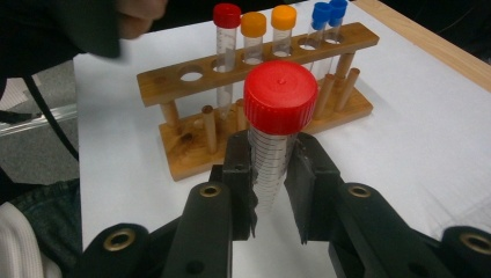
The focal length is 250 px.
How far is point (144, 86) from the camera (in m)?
0.207
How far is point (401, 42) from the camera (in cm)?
40.6
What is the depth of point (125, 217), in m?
0.227
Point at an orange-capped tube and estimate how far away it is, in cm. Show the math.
Location: (253, 20)
Opposite edges: (243, 38), (262, 38)
Size in the image = 262 - 243 = 19 px
Actual size: about 1.5 cm
Distance from the camera = focal length * actual size / size in the image = 250 * 1.5 / 19 = 19.7 cm
